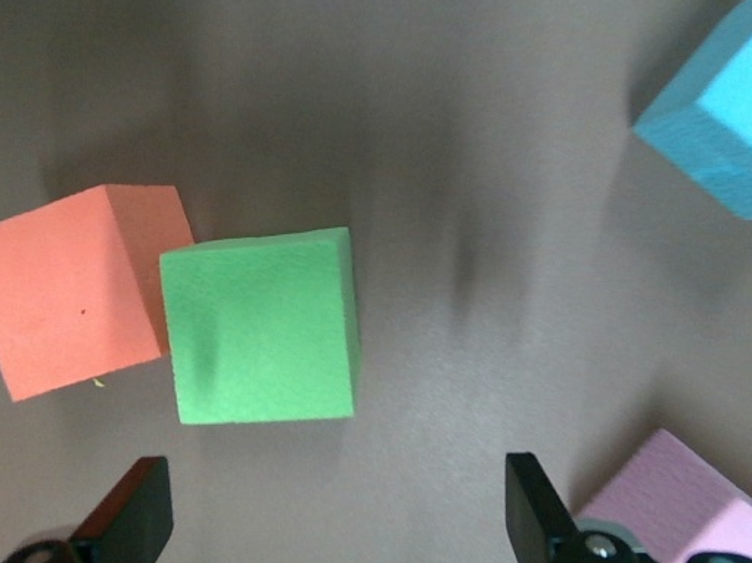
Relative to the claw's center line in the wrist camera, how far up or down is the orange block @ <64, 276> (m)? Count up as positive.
+0.049
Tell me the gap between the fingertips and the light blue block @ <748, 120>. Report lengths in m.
0.160
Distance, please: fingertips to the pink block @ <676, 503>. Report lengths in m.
0.128
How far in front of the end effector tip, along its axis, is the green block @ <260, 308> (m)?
0.028
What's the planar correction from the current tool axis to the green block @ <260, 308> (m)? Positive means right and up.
-0.027, +0.040
